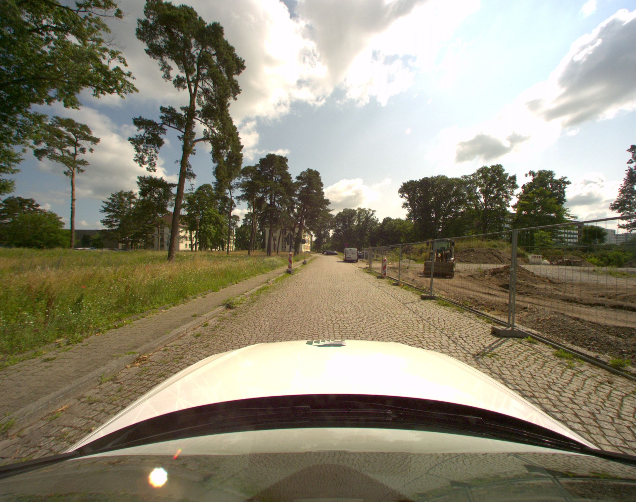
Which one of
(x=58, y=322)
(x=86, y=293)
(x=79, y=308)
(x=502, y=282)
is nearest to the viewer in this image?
(x=58, y=322)

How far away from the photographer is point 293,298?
7546 millimetres

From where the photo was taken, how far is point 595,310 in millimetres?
7718

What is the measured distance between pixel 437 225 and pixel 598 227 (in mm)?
33610

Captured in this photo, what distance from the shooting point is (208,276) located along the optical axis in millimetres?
9583

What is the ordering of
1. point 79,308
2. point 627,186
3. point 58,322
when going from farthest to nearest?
point 627,186
point 79,308
point 58,322

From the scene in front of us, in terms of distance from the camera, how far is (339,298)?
25.2 feet

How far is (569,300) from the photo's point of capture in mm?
9188

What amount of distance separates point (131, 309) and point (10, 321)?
6.09 feet

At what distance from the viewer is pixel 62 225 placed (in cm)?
5992

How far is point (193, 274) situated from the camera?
29.1ft

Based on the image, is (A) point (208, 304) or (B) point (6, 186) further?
(B) point (6, 186)

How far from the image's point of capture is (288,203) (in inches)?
1627

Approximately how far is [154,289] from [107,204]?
316 ft

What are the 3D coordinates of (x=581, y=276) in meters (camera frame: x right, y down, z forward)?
(18.97, 1.96, 17.41)

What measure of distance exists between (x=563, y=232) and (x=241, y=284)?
68897 mm

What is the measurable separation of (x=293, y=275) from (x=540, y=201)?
209ft

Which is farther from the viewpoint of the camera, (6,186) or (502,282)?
(6,186)

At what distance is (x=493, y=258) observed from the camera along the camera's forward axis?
29166mm

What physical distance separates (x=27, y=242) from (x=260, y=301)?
8338cm

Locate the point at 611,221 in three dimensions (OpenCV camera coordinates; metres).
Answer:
(3.52, -0.33, 2.90)

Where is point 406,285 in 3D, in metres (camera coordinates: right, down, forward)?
(3.71, 1.56, 10.50)

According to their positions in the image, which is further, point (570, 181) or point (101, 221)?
point (101, 221)
